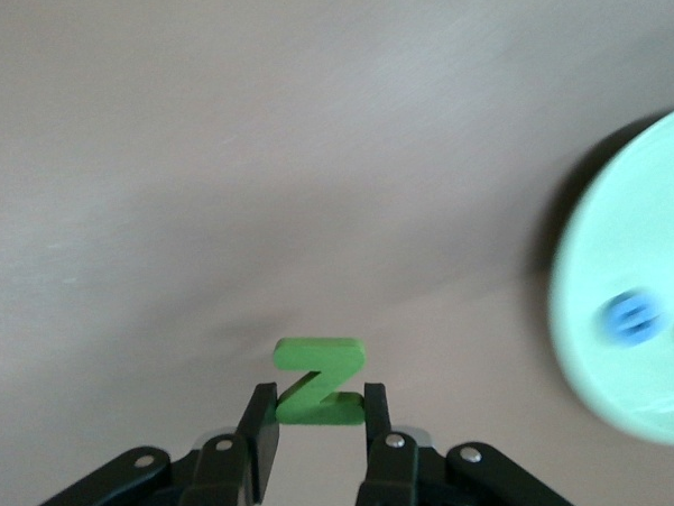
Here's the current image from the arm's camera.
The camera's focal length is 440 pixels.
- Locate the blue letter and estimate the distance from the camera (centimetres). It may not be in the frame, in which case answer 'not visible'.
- (630, 318), 25cm
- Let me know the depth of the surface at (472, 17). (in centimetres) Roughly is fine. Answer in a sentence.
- Seen from the camera, the surface at (472, 17) lies at a depth of 22cm.
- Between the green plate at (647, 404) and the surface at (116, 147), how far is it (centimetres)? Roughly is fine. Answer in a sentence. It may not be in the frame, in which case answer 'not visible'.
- A straight line from the surface at (116, 147) to the green plate at (647, 404) would be 34cm long.
